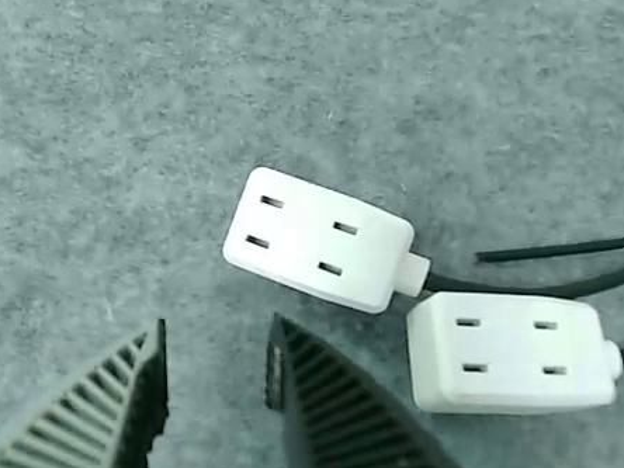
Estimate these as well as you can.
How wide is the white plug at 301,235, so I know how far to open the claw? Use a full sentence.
The estimated width of the white plug at 301,235 is 1.1 in.
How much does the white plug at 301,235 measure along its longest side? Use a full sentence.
The length of the white plug at 301,235 is about 2.2 in.
